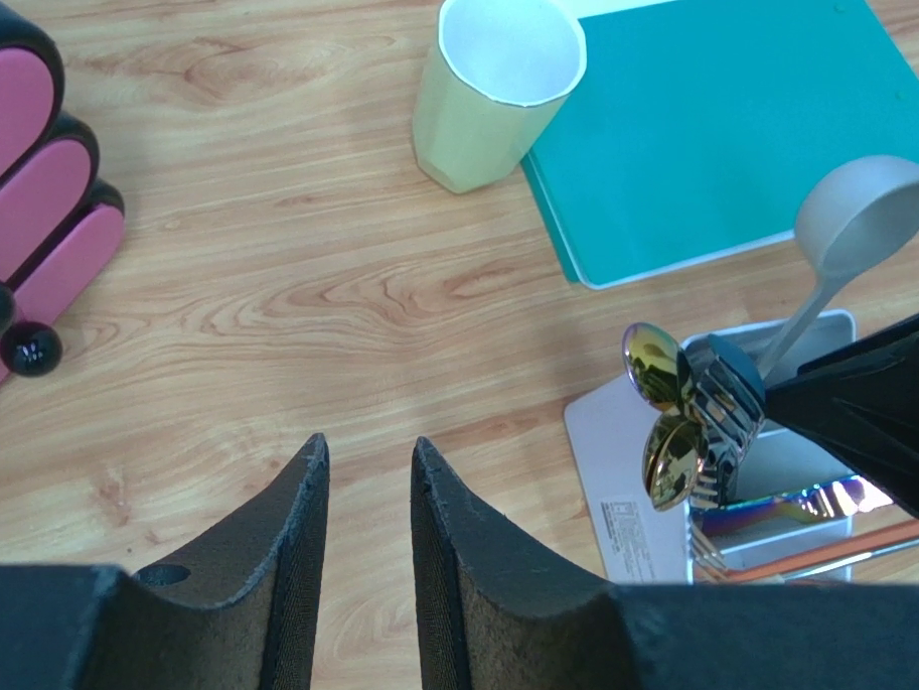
- Where does the cup sit, left or right, with respect to the gripper?
= right
- Robot, how far are your fingertips from the white spoon? [millimeters] Leave out the unit.
= 209
- tcp to the cup along the approach axis, how far
[millimeters] Leave out the unit.
= 325
